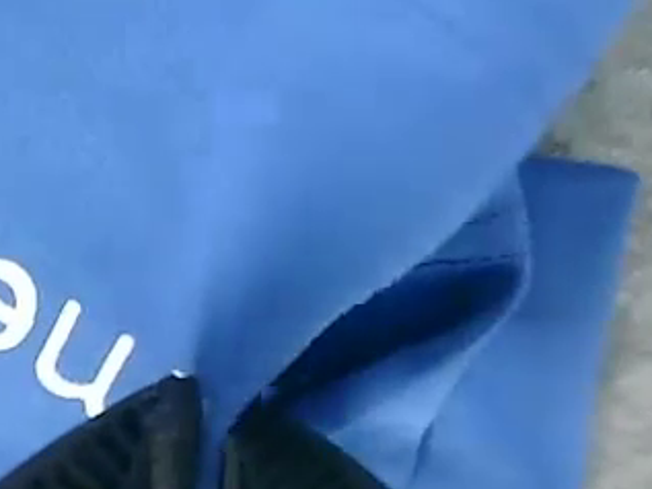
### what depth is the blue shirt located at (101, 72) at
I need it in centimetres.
13.0 cm.

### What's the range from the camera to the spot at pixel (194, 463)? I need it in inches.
5.0 in.

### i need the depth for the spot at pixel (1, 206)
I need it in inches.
5.4 in.

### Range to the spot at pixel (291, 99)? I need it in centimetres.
13.0 cm.

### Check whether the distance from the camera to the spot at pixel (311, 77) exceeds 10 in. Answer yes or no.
No.

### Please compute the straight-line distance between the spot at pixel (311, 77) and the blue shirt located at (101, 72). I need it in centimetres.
3.0 cm.

